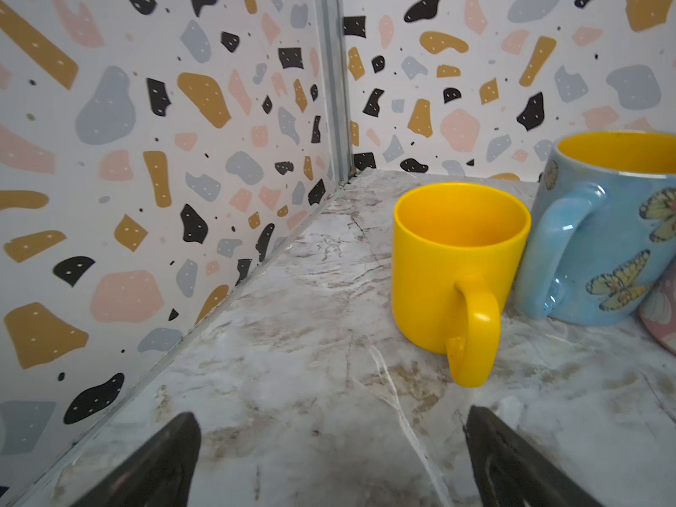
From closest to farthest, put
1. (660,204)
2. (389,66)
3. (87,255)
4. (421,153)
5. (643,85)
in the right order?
(660,204), (87,255), (643,85), (389,66), (421,153)

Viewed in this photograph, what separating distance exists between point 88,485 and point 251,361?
0.119m

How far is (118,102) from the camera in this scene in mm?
243

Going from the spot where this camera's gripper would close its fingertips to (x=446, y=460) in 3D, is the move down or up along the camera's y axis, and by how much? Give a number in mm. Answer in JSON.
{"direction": "down", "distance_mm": 59}

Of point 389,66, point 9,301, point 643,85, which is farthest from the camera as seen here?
point 389,66

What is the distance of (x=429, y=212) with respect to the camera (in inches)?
8.61

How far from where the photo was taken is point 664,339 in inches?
7.77

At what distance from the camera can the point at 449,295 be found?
173 mm

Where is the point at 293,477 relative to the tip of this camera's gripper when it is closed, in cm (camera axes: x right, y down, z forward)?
(-2.4, 7.0, 7.3)

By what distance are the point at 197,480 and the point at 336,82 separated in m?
0.508

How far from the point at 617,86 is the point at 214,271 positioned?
538 mm

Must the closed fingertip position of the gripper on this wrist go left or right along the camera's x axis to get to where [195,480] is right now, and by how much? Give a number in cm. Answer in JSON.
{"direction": "left", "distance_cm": 8.6}

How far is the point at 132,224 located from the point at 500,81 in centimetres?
48.3

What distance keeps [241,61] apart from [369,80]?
0.733ft

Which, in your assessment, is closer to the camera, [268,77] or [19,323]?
[19,323]

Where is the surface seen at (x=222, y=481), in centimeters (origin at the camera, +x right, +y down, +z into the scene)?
(-7.0, 13.0, 16.6)

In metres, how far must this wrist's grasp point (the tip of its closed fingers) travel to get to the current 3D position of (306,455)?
0.104

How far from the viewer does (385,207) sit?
409 mm

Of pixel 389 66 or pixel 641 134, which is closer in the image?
pixel 641 134

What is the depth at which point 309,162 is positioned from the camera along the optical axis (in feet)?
1.608

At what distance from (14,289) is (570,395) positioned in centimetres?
39.1

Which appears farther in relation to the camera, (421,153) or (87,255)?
(421,153)

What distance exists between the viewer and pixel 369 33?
1.468 ft

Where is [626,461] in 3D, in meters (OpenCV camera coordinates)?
(0.160, 0.107, 0.155)

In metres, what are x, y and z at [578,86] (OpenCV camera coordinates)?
(0.305, -0.197, 0.377)

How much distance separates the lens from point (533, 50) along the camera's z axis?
1.239 feet

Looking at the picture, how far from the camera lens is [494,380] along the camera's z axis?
0.198 m
